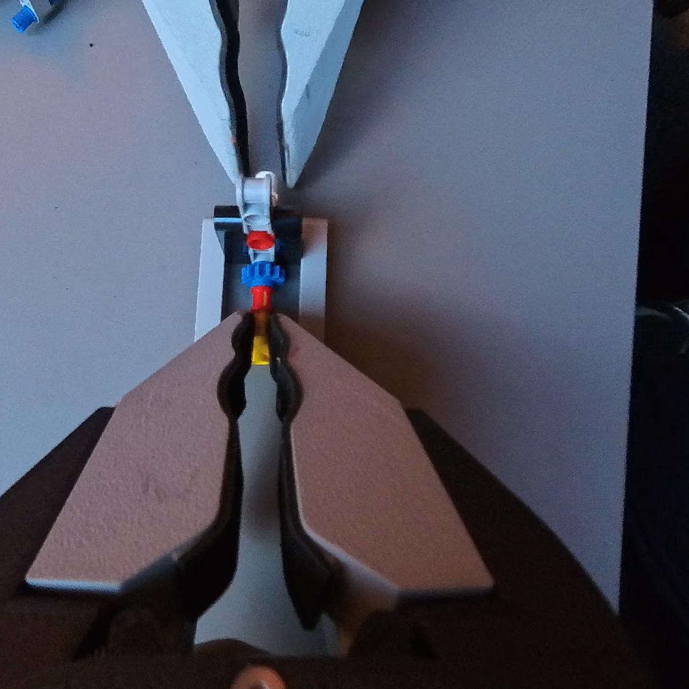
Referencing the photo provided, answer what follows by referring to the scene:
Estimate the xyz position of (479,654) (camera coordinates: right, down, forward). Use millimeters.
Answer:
(15, 37, 59)

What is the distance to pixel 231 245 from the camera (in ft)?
0.47

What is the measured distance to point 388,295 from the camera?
16.4 centimetres

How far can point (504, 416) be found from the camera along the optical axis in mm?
158

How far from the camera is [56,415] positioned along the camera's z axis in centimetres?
13.9

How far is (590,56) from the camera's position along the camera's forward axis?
0.656 ft

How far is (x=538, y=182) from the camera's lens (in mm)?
183

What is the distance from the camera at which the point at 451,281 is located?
0.553ft

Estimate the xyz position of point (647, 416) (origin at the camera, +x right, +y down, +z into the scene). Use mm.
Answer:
(130, 33, 238)

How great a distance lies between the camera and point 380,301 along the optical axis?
0.536 ft

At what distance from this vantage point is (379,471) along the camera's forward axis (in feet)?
0.27

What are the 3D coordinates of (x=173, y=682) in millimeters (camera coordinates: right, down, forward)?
(-18, 36, 47)
